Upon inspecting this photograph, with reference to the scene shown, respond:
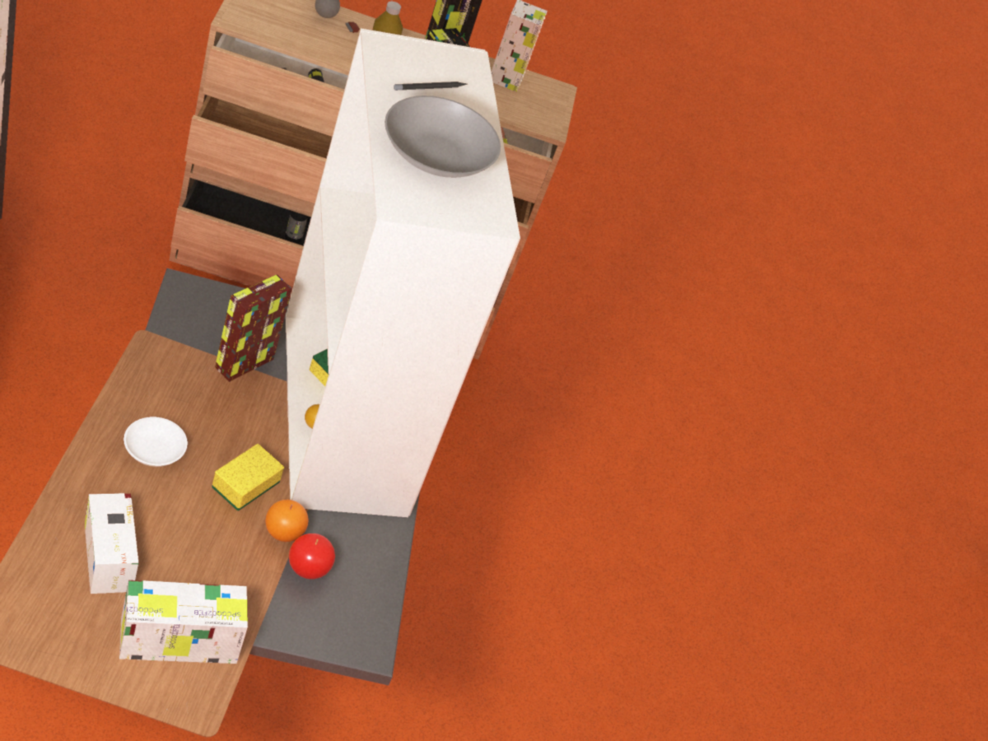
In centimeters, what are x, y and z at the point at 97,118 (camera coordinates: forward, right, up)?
(408.6, -106.8, 68.0)

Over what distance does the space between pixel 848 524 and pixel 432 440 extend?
186.7 cm

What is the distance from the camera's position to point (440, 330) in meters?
2.112

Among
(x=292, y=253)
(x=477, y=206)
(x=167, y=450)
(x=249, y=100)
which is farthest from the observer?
(x=292, y=253)

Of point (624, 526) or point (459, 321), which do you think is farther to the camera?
point (624, 526)

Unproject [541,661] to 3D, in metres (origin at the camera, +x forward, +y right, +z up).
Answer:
(3.300, 0.103, -0.633)

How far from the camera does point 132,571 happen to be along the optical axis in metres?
2.155

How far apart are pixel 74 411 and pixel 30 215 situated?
64.1 cm

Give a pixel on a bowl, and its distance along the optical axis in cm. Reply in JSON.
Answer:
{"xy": [442, 136], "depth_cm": 209.7}

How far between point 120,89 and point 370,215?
2.033m

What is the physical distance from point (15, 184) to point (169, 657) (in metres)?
2.058

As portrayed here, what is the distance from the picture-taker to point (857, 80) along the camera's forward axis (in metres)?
5.342

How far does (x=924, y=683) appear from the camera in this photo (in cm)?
356.2

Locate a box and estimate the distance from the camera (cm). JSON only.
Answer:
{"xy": [110, 542], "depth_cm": 215.0}

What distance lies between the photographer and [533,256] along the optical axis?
4206 millimetres

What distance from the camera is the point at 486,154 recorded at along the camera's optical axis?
207.2 centimetres

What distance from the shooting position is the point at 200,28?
448.1 centimetres

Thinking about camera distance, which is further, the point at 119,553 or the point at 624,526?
the point at 624,526

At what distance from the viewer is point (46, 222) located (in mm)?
3771
